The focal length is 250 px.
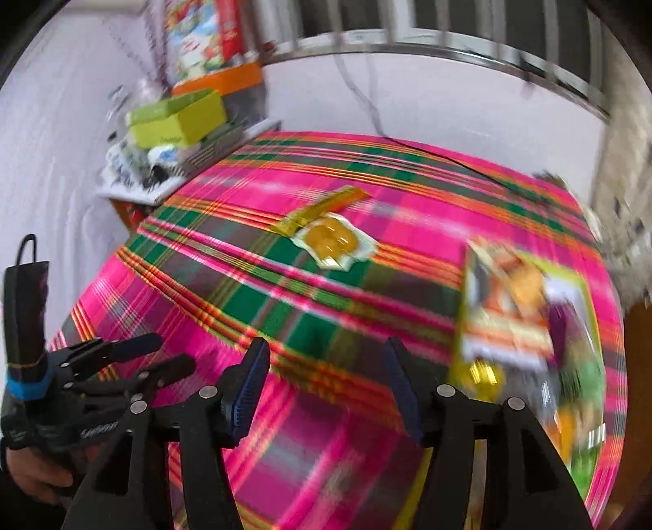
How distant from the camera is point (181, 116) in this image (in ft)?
1.296

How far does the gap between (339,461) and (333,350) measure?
0.285 feet

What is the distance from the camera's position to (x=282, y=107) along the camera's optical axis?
0.674 m

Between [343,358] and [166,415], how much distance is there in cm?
14.1

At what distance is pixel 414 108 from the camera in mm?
513

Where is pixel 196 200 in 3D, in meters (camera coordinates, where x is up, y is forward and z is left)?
(0.131, 0.374, 0.220)

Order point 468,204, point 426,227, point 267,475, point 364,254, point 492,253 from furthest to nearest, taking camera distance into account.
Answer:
point 468,204 → point 426,227 → point 364,254 → point 492,253 → point 267,475

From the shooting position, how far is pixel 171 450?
141 millimetres

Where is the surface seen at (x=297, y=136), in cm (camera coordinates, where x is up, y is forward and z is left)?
(32.8, 51.7, 6.4)

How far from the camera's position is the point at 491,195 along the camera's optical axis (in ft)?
1.003

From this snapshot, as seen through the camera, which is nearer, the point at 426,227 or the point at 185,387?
the point at 185,387

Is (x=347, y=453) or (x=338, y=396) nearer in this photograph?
(x=347, y=453)

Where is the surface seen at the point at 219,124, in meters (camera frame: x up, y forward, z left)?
(0.388, 0.510, 0.268)

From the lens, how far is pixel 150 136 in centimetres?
45.4

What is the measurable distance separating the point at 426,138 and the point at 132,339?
727 millimetres

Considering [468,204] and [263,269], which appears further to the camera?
[468,204]

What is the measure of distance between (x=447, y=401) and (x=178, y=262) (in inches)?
12.47

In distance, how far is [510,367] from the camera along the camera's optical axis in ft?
0.451

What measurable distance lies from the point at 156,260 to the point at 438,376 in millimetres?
359

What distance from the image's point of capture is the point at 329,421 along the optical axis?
15.6cm

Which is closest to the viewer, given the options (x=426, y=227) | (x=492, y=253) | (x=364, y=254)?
(x=492, y=253)

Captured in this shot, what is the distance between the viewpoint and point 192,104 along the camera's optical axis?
403 millimetres

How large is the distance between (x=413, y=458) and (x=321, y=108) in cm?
80.4
